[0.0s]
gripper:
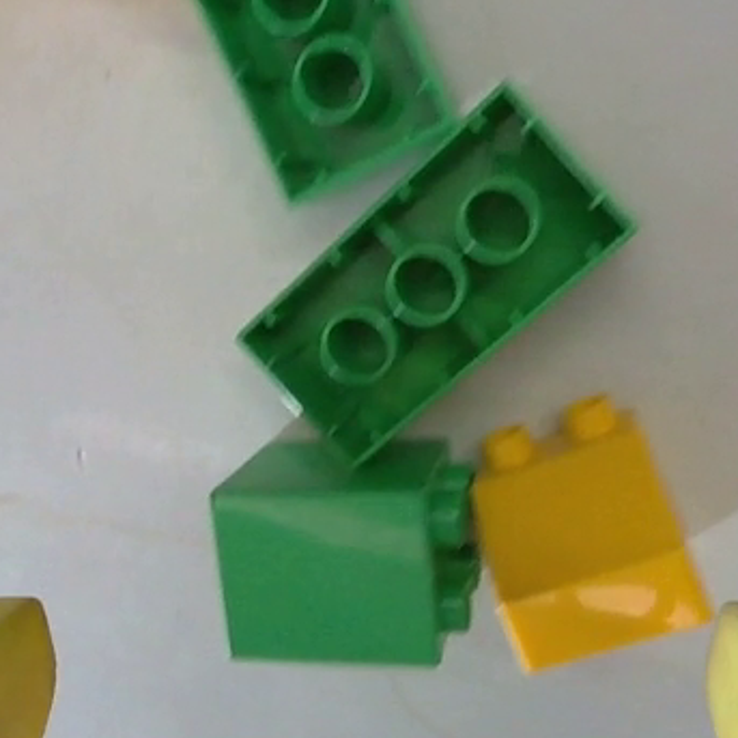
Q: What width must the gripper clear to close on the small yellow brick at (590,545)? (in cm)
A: 3.1
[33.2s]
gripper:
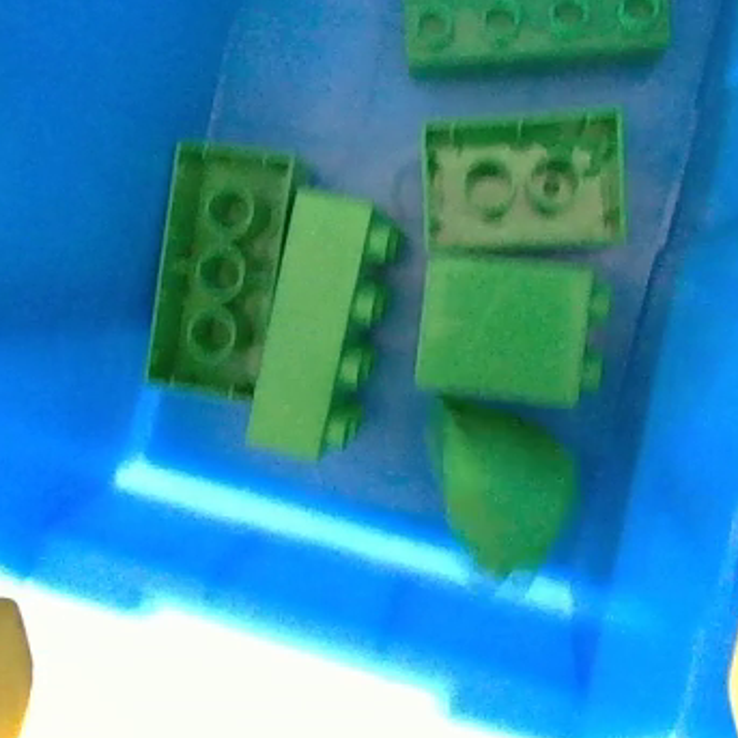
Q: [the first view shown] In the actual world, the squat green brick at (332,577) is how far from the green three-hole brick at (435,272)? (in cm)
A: 5.4
